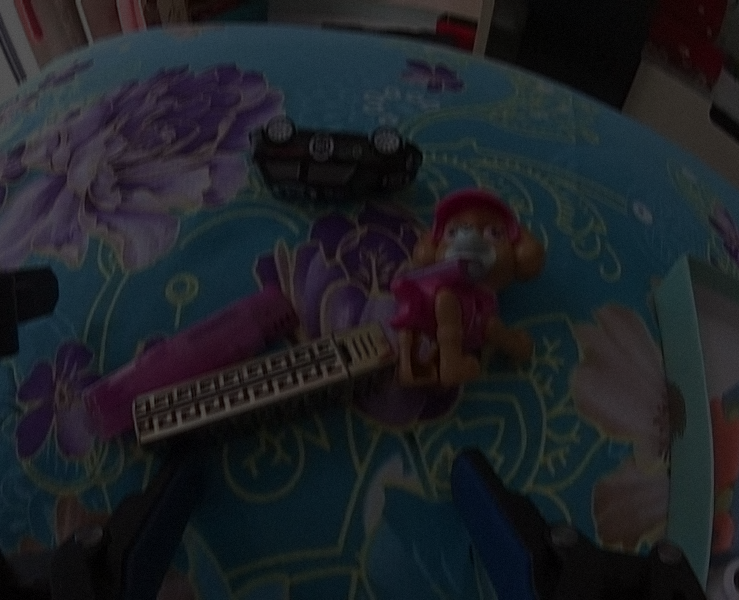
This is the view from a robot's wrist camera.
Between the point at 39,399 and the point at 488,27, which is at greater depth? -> point at 488,27
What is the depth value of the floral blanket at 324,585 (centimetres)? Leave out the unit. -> 9.2
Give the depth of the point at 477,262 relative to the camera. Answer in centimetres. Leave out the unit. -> 12.1
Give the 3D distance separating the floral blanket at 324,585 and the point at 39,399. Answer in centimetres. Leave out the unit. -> 12.2
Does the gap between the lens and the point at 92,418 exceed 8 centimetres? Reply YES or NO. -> YES
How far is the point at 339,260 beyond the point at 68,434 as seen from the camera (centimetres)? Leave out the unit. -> 5.4
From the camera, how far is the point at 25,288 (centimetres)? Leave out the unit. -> 9.7
